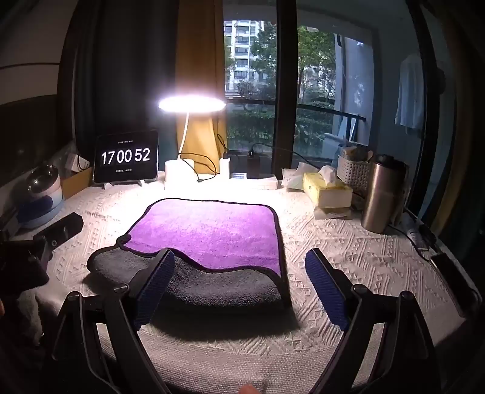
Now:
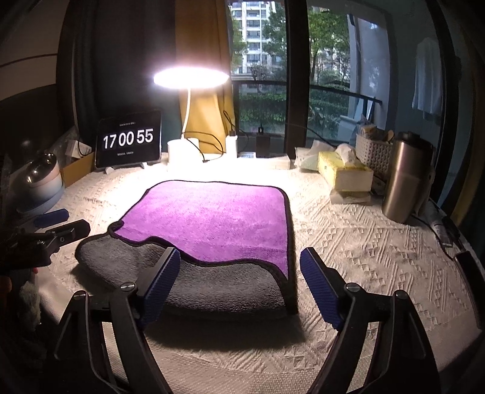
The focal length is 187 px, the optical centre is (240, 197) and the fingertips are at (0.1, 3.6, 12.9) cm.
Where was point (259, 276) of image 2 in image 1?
[258, 279]
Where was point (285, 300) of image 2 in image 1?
[282, 295]
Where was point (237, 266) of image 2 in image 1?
[239, 272]
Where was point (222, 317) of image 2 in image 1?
[232, 311]
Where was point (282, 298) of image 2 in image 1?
[279, 293]
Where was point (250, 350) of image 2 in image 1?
[256, 337]
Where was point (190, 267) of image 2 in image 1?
[200, 273]
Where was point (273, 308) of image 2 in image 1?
[273, 302]
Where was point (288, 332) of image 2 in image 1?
[285, 321]
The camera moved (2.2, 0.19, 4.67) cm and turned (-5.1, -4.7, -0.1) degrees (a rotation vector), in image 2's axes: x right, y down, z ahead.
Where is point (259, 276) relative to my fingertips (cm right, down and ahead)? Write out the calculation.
In image 1: (258, 279)
Lens distortion: small
With the camera's turn undone = (258, 279) rotated by (5.1, 4.7, 0.1) degrees = (273, 261)
Disparity in y = 261 - 276 = -15 px
Pixels from centre = 261 - 197 = 64 px
Depth = (focal length * move down - pixels from centre * move ahead) / disparity = (187 * 0.19 - 64 * 4.67) / (-15) = (35.53 - 298.88) / (-15) = -263.35 / (-15) = 17.6 cm
Right of the camera: about 1.9 cm
Down from the camera: about 7.9 cm
Offset = (right, down, depth) - fingertips = (1.9, 7.9, 17.6) - (0.1, 3.6, 12.9) = (1.8, 4.3, 4.7) cm
If I closed now, would that point be between the fingertips? no
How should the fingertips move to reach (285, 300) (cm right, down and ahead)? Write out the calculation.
In image 1: (282, 295)
Lens distortion: large, but it has little effect on this depth
With the camera's turn undone = (282, 295) rotated by (5.1, 4.7, 0.1) degrees = (296, 277)
Disparity in y = 277 - 300 = -23 px
Pixels from centre = 277 - 197 = 80 px
Depth = (focal length * move down - pixels from centre * move ahead) / disparity = (187 * 0.19 - 80 * 4.67) / (-23) = (35.53 - 373.6) / (-23) = -338.07 / (-23) = 14.7 cm
Right of the camera: about 4.1 cm
Down from the camera: about 9.2 cm
Offset = (right, down, depth) - fingertips = (4.1, 9.2, 14.7) - (0.1, 3.6, 12.9) = (4.0, 5.6, 1.8) cm
If I closed now, would that point be between the fingertips? no
